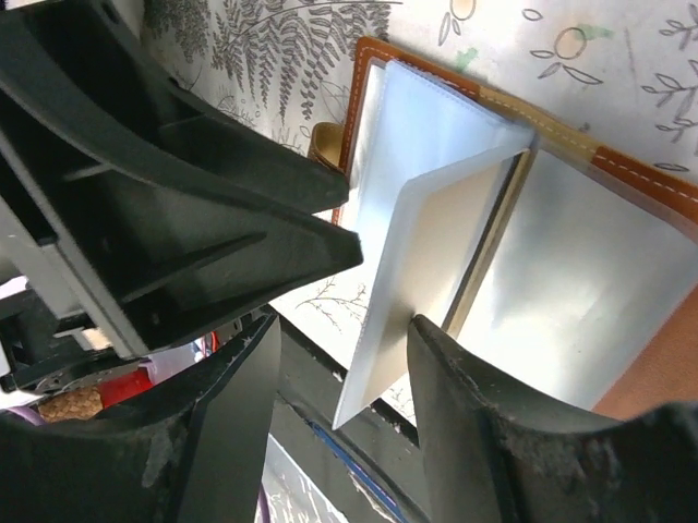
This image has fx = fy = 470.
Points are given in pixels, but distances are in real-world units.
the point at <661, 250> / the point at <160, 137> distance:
169 mm
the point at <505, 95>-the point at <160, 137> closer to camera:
the point at <505, 95>
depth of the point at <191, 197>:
140 mm
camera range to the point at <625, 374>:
137 mm
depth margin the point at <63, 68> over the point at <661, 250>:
33 mm
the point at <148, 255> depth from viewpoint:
148 mm
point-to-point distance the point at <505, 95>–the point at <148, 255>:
122 mm
